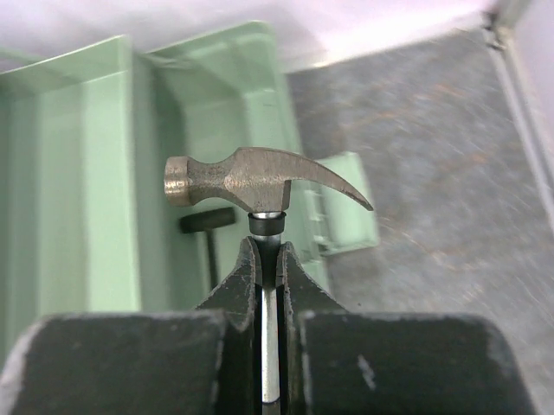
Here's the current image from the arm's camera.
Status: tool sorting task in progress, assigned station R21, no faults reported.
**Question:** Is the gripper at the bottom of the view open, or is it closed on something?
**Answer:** Closed on a tool

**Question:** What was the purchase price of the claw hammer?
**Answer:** The price of the claw hammer cannot be determined from the photo.

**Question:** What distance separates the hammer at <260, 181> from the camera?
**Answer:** About 128 mm from the camera.

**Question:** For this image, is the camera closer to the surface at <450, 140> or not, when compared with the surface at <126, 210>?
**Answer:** No

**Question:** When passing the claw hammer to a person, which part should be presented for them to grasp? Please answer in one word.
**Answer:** Handle

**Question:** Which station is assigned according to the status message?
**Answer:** Station R21

